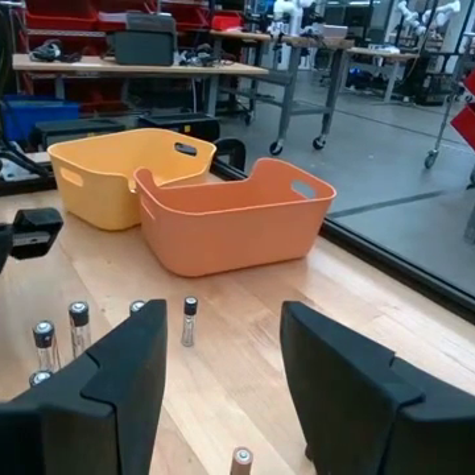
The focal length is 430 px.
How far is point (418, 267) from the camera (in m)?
0.45
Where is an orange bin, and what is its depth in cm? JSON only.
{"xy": [231, 224], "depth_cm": 41.9}
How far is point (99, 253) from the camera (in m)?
0.47
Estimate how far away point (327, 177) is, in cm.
341.1
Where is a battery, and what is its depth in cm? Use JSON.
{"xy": [44, 329], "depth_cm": 28.4}
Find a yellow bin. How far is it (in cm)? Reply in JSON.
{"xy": [108, 190], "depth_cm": 48.0}
